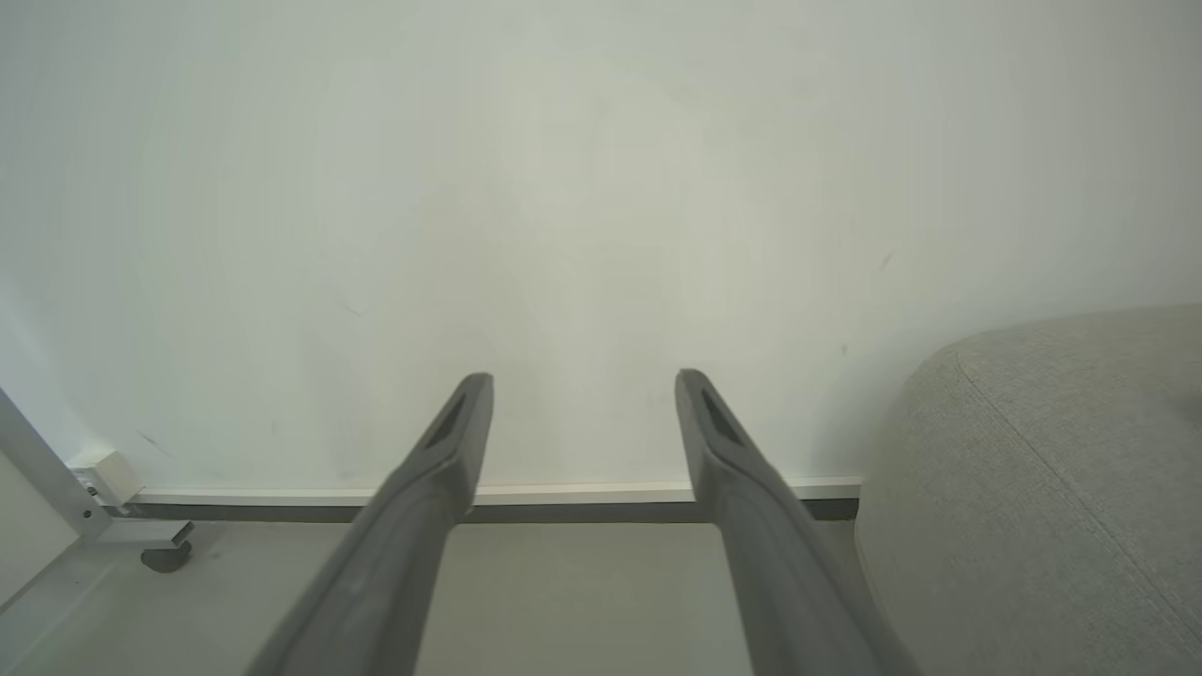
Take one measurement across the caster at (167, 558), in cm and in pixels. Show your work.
Physical size ≈ 6.6 cm
Edges: (144, 564), (190, 554)
Apparent size = √((190 − 144)² + (564 − 554)²) = 47 px
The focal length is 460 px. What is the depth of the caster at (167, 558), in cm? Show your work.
Depth = focal length × physical size / apparent size = 460 × 6.6 / 47 = 64.6 cm
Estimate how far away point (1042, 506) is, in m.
0.22
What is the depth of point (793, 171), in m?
0.38
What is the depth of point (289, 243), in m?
0.48
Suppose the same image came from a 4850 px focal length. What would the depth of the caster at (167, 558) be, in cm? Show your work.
Depth = focal length × physical size / apparent size = 4850 × 6.6 / 47 = 681.1 cm
